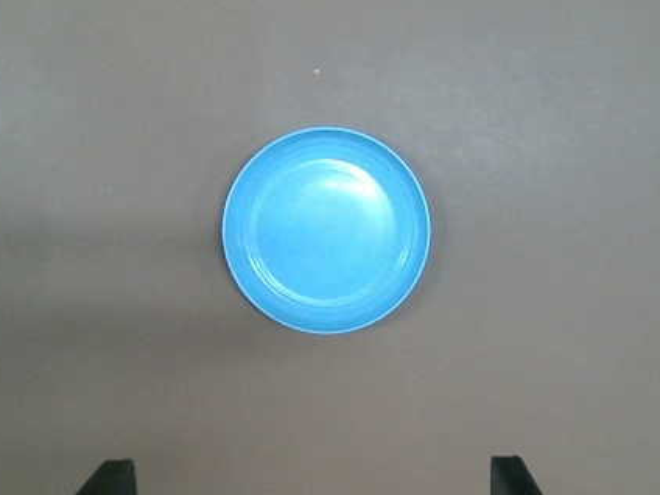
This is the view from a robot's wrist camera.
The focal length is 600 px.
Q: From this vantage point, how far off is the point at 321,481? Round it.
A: 63 cm
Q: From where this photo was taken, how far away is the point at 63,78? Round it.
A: 59 cm
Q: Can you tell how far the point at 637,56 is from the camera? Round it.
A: 57 cm
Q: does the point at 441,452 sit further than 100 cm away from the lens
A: Nope
